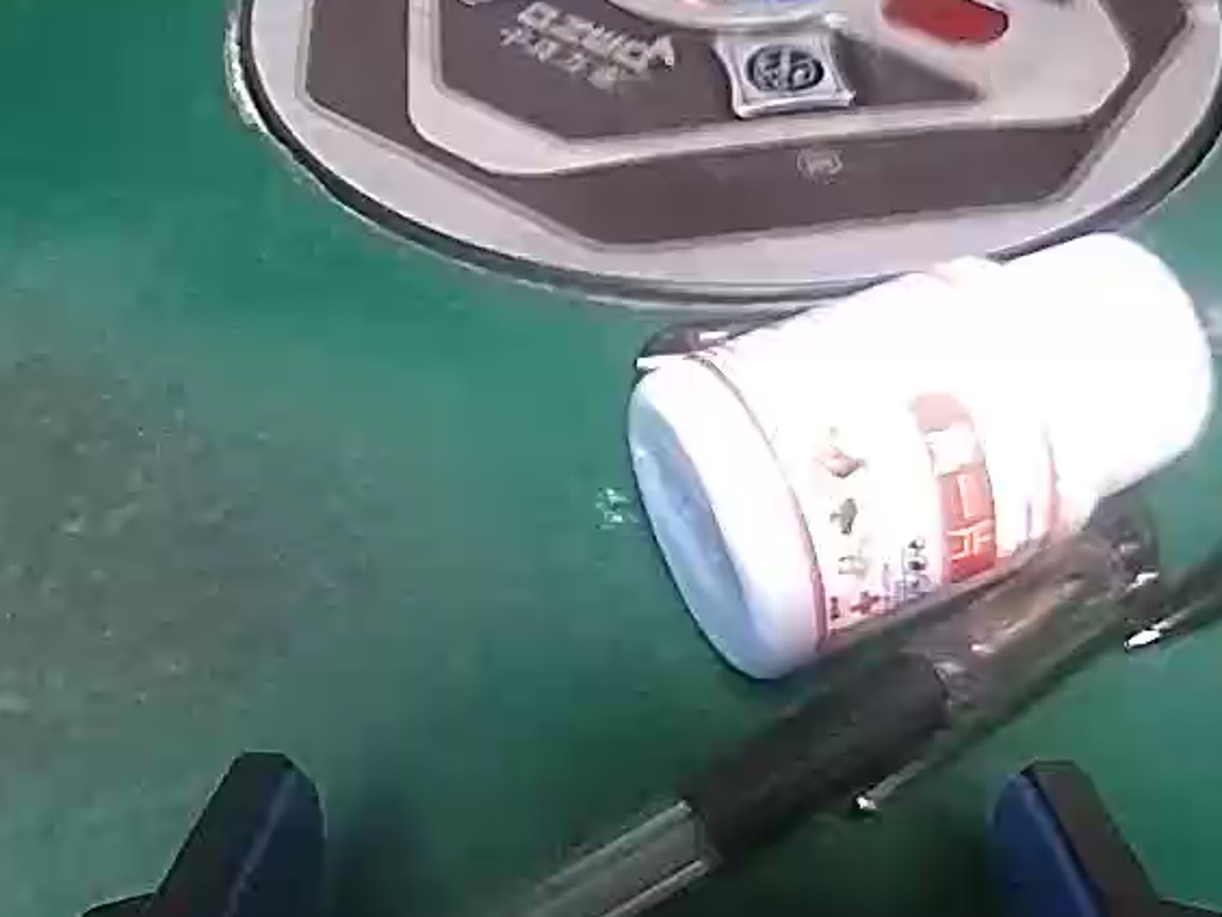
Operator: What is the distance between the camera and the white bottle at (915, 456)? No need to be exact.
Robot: 13cm
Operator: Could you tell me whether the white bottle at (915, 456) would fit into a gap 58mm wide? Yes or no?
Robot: Yes
